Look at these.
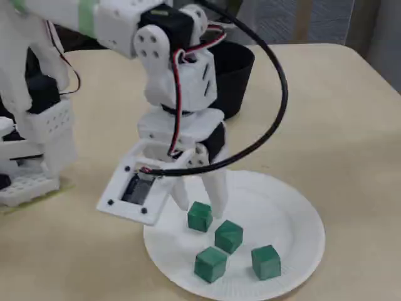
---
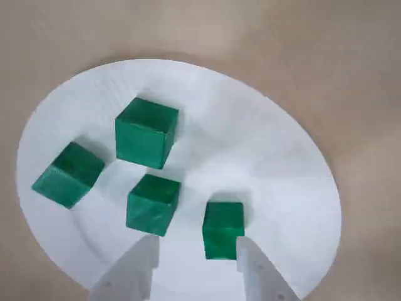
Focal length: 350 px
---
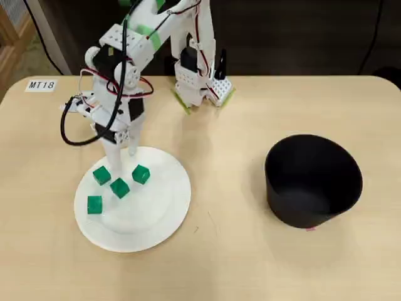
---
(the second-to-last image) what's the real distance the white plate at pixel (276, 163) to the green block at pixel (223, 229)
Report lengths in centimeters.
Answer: 3.4
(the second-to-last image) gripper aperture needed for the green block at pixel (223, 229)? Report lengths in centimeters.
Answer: 1.7
